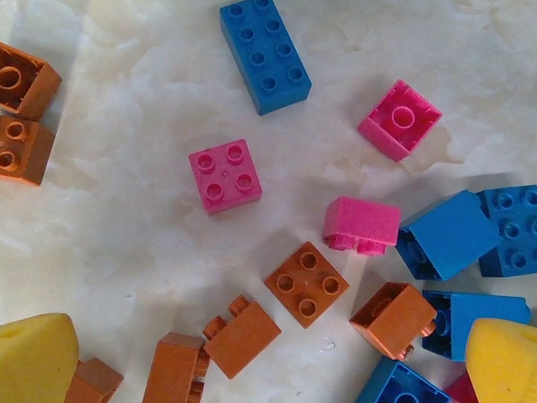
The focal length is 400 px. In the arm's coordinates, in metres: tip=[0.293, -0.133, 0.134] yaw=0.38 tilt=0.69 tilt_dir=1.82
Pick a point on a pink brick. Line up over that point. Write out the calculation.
Pink brick: at (400, 120)
Where the gripper would land: (250, 312)
Gap right in the image ≈ 0.083 m
Gap up in the image ≈ 0.103 m
Image right, in the arm's axes = (cos(yaw), sin(yaw)) = (cos(0.38), sin(0.38)) = (0.929, 0.371)
Image up, in the arm's axes = (-sin(yaw), cos(yaw)) = (-0.371, 0.929)
Move = gap right × image right + gap up × image up = 0.083 × (0.929, 0.371) + 0.103 × (-0.371, 0.929) = (0.039, 0.126) m
Target = tip + move = (0.293, -0.133) + (0.039, 0.126) = (0.332, -0.007) m
Distance to move = √(0.039² + 0.126²) = 0.132 m
Lined up already (within 0.02 m)? 0.132 ≥ 0.02, so no
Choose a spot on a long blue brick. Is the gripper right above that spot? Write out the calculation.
Long blue brick: at (258, 39)
Where the gripper would land: (250, 312)
Gap right in the image ≈ 0.003 m
Gap up in the image ≈ 0.148 m
Image right, in the arm's axes = (cos(yaw), sin(yaw)) = (cos(0.38), sin(0.38)) = (0.929, 0.371)
Image up, in the arm's axes = (-sin(yaw), cos(yaw)) = (-0.371, 0.929)
Move = gap right × image right + gap up × image up = 0.003 × (0.929, 0.371) + 0.148 × (-0.371, 0.929) = (-0.052, 0.139) m
Target = tip + move = (0.293, -0.133) + (-0.052, 0.139) = (0.241, 0.006) m
Distance to move = √((-0.052)² + 0.139²) = 0.148 m
Lined up (within 0.02 m)? 0.148 ≥ 0.02, so no
